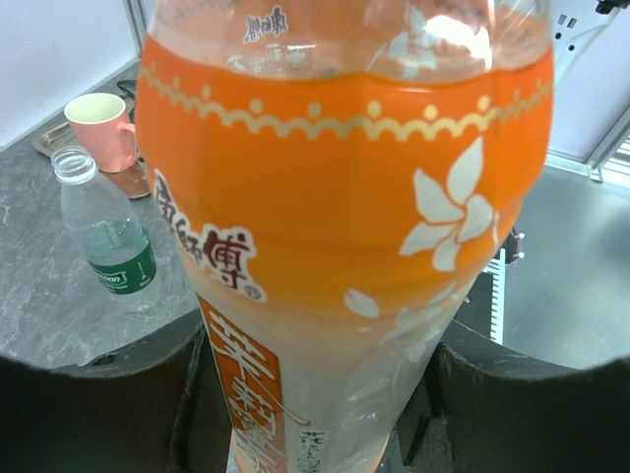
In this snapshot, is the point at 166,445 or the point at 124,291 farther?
the point at 124,291

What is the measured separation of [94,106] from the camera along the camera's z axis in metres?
0.588

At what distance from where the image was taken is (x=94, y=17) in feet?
2.538

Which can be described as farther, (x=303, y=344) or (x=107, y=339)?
(x=107, y=339)

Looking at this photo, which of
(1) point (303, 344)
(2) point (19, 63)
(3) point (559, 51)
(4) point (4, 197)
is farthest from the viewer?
(2) point (19, 63)

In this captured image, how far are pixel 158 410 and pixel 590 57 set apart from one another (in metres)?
0.823

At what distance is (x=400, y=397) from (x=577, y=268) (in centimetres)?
63.7

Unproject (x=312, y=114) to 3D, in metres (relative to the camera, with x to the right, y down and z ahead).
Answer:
(-0.001, -0.014, 0.045)

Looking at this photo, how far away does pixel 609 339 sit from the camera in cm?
52.0

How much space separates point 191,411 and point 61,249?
0.558 m

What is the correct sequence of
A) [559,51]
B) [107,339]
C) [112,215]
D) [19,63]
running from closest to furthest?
[112,215] < [559,51] < [107,339] < [19,63]

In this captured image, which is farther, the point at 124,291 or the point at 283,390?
the point at 124,291

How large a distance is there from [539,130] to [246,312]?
0.052 meters

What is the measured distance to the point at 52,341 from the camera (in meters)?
0.448

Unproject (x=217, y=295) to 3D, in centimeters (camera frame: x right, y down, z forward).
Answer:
(-1.7, 0.9, 6.3)

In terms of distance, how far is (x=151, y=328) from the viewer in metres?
0.469

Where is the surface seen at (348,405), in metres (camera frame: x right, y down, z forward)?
(0.006, 0.035, 0.080)

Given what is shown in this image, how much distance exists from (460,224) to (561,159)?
0.867 meters

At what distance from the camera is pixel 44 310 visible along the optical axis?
47.1 cm

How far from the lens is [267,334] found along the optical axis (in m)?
0.064

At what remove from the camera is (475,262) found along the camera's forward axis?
0.061m

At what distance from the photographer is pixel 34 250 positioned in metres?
0.525

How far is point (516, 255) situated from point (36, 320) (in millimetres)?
664
